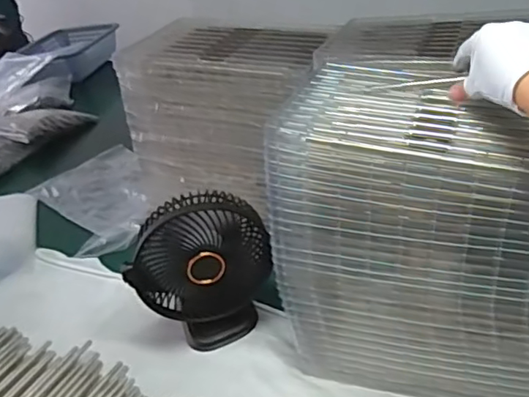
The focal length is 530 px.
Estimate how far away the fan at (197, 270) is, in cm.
60.4
